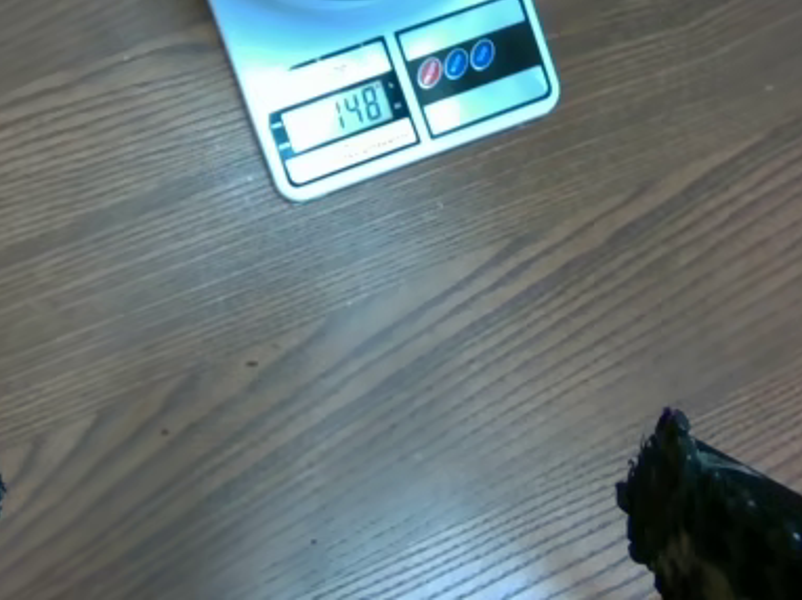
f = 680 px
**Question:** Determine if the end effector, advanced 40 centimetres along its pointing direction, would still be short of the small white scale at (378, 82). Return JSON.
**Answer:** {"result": false}

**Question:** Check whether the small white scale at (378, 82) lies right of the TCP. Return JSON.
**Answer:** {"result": true}

